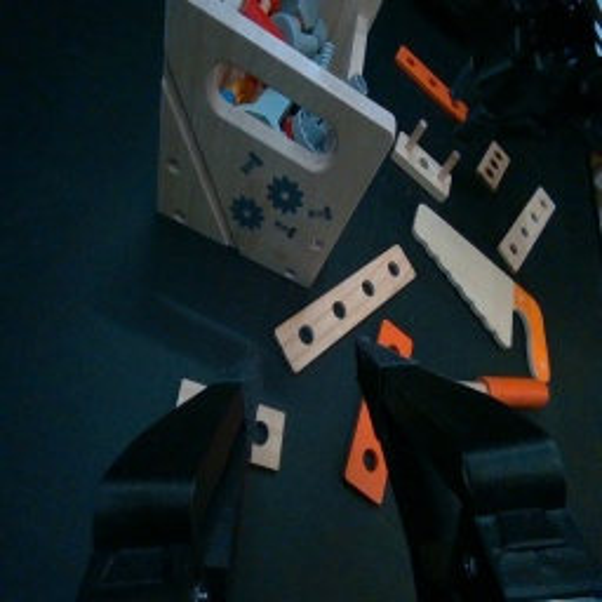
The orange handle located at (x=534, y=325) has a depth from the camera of 0.32 meters.
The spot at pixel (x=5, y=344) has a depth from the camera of 0.18 meters.
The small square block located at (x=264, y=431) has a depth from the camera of 0.21 meters.
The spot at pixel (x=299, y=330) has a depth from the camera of 0.24 meters.
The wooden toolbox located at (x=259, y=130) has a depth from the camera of 0.18 meters.
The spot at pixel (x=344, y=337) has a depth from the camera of 0.25 meters.
